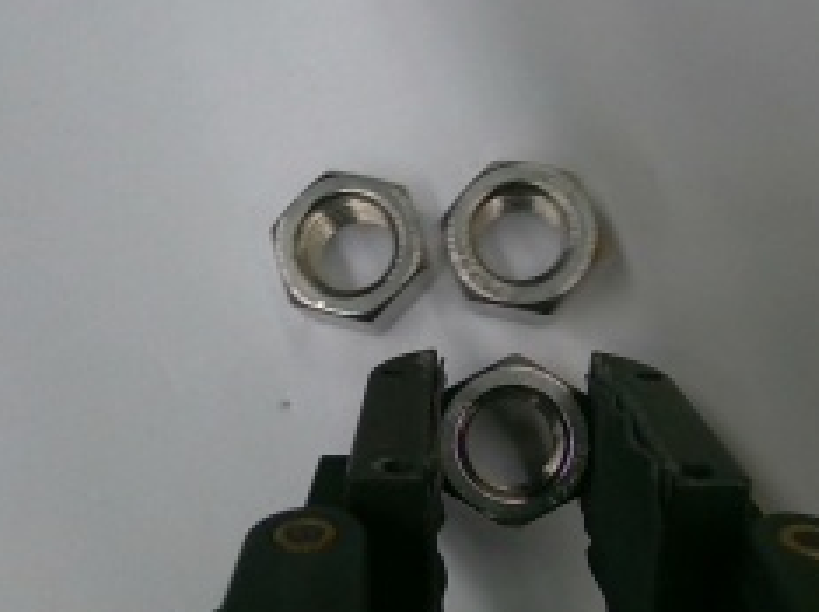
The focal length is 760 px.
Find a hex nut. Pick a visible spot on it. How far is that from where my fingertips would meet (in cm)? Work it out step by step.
Where the fingertips would meet: at (496, 400), depth ≈ 11.2 cm
Hex nut: at (512, 505), depth ≈ 9.2 cm
Ahead = object depth − fingertip depth = 9.2 − 11.2 = -2.0 cm
Right of the fingertips ≈ 0.0 cm
Down from the fingertips ≈ 1.2 cm
Straight-line distance = √(ahead² + right² + down²) = √((-2.0)² + 0.0² + 1.2²) = 2.3 cm
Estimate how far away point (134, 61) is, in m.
0.129
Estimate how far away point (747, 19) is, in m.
0.123
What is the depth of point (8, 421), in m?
0.123
